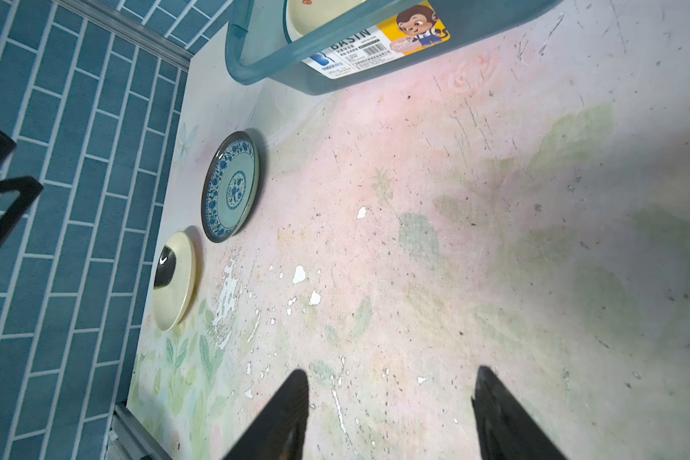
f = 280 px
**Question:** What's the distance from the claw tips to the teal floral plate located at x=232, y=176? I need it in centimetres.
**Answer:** The gap is 41.7 centimetres.

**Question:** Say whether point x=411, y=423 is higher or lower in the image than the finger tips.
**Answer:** Point x=411, y=423 is lower in the image.

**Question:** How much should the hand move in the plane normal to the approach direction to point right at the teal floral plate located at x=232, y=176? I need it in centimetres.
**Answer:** Go 23.0 centimetres to the left and 5.2 centimetres down.

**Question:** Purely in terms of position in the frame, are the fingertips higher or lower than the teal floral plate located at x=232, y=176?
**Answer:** The fingertips are lower in the frame.

